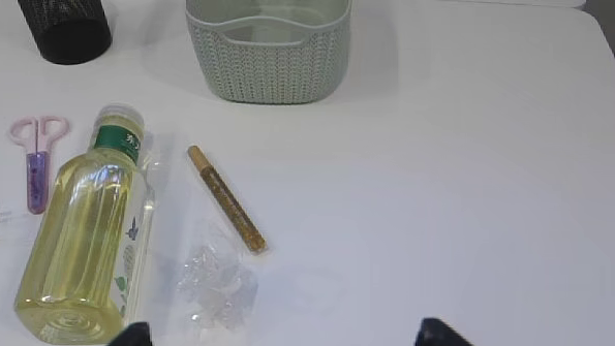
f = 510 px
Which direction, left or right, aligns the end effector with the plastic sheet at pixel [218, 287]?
left
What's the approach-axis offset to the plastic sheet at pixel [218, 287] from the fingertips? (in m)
0.230
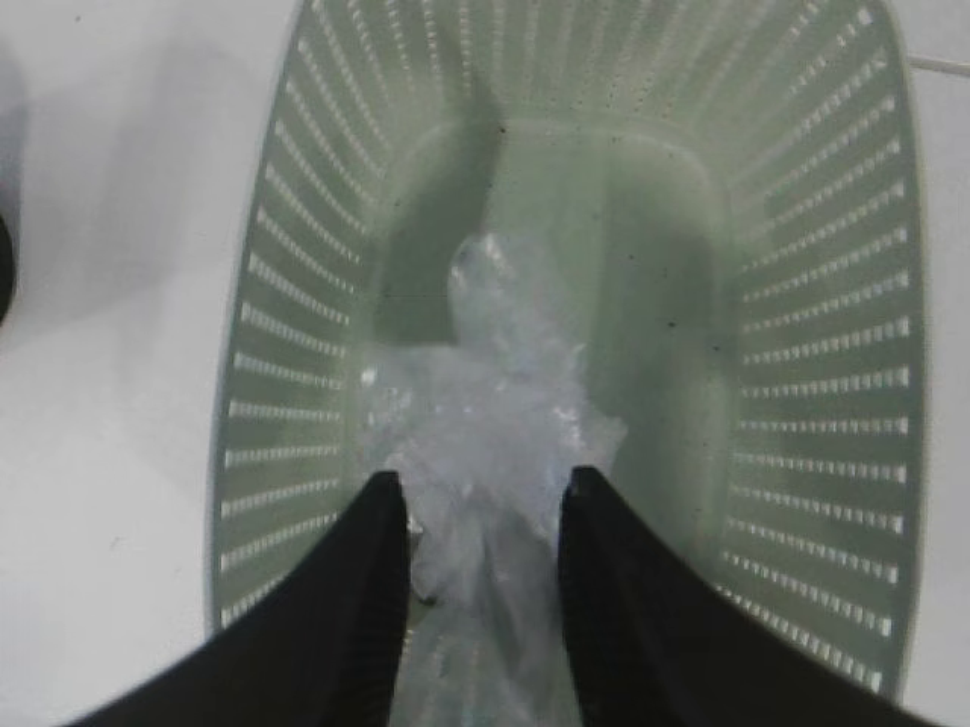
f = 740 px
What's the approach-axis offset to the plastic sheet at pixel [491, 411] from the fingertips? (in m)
0.118
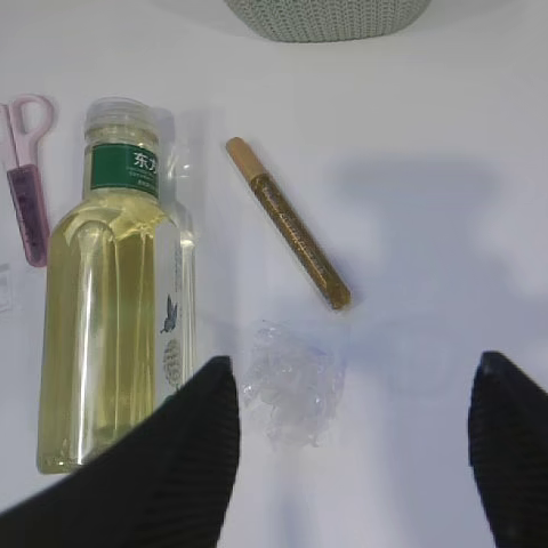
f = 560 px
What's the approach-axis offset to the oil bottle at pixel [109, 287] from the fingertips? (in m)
0.156
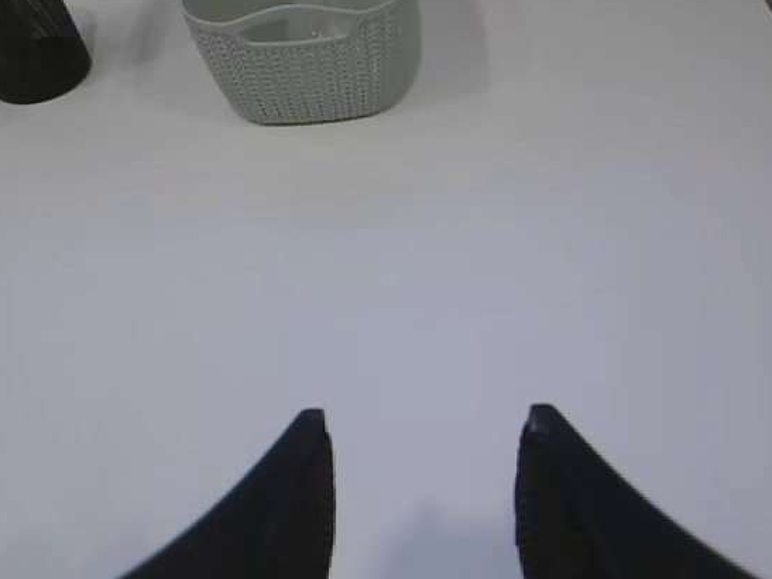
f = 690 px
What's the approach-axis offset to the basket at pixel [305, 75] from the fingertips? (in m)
0.380
